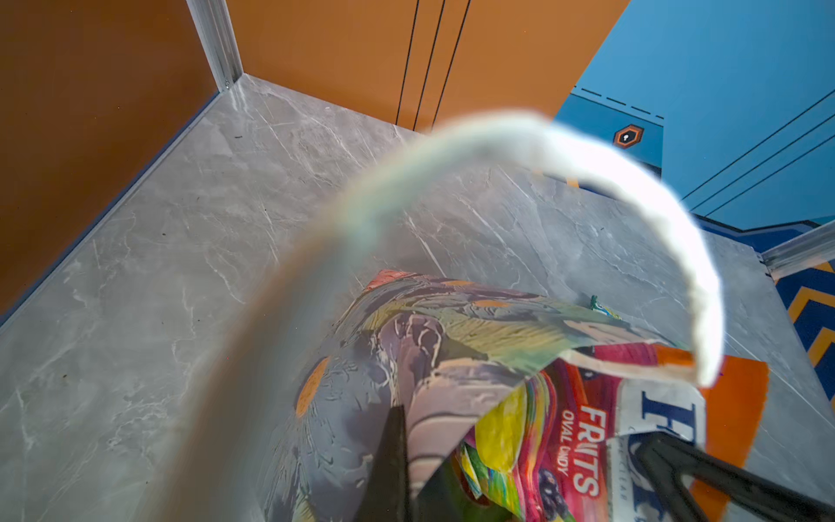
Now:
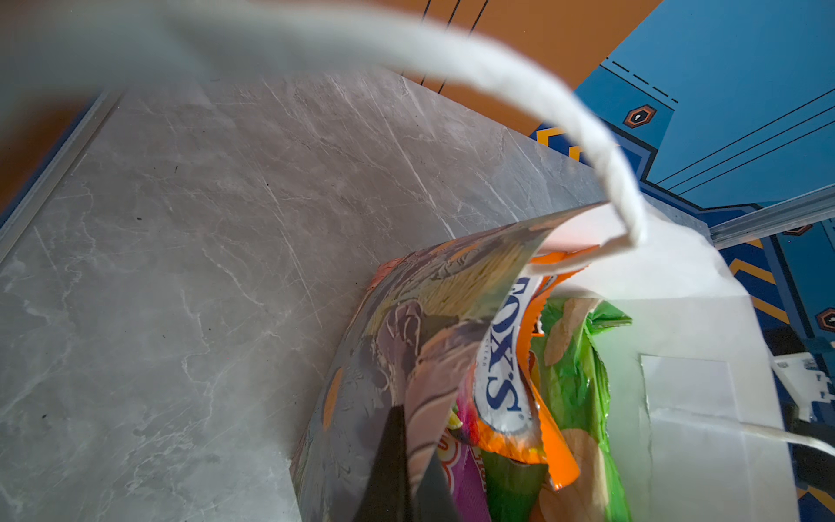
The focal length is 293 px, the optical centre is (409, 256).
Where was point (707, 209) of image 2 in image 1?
[748, 230]
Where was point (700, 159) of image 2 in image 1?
[714, 175]
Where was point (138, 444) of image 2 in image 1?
[125, 407]
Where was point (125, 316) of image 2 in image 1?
[137, 306]
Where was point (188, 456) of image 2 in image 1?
[161, 423]
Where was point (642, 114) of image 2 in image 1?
[630, 134]
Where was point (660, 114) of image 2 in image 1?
[649, 132]
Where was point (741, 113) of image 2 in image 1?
[741, 122]
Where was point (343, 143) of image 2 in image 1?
[334, 177]
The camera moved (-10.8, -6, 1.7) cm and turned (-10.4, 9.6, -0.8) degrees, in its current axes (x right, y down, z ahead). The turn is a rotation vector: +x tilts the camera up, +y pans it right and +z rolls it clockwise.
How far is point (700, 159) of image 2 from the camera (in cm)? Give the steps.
Match in image 1: (714, 175)
Lens distortion: small
Without the rotation = (714, 175) rotated by (10.4, -9.6, 0.8) degrees = (642, 134)
Disparity in x = 642 - 700 = -58 px
Pixels from centre = 642 - 409 = 233 px
Depth = (focal length * move right - pixels from centre * move ahead) / disparity = (293 * (-10.8) - 233 * 1.7) / (-58) = (-3164.4 - 396.1) / (-58) = -3560.5 / (-58) = 61.4 cm
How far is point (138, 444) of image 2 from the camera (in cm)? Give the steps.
Match in image 1: (125, 407)
Lens distortion: small, but non-square pixels can throw off triangulation
Depth by eye ≈ 24.6 cm
